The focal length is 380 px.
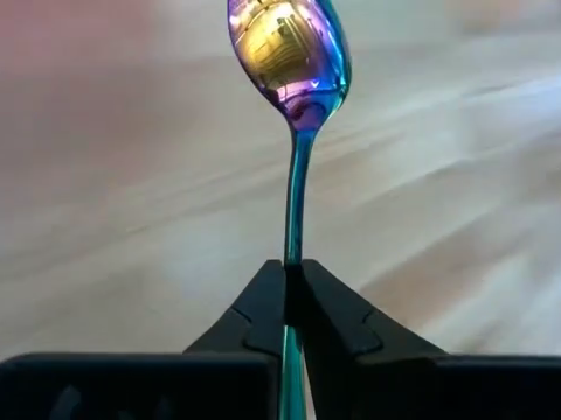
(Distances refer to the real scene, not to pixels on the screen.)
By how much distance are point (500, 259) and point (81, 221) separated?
294 millimetres

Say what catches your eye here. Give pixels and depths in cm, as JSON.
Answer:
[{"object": "purple-and-teal spoon", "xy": [291, 70], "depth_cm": 9.7}]

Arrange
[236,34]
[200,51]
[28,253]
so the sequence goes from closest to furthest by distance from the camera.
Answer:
[236,34] → [28,253] → [200,51]

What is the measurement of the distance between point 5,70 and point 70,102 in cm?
2.2

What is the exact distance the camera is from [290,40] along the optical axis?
0.096m

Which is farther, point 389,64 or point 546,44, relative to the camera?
point 546,44

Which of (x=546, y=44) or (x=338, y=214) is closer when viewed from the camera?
(x=338, y=214)

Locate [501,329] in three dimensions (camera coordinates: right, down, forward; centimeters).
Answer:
(16.3, 8.8, 28.6)

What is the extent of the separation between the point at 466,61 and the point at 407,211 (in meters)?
0.156

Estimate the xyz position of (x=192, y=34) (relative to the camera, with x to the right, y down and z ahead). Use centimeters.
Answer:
(-4.0, -7.9, 16.8)

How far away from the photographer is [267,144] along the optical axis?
184 mm

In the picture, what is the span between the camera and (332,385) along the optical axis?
0.071 metres

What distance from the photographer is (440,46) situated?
29.0 centimetres

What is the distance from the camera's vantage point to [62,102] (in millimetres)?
133

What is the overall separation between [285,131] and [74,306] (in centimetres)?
12.3

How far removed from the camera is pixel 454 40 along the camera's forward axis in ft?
0.996

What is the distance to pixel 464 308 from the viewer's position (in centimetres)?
26.1

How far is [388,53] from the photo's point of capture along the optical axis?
0.252 meters
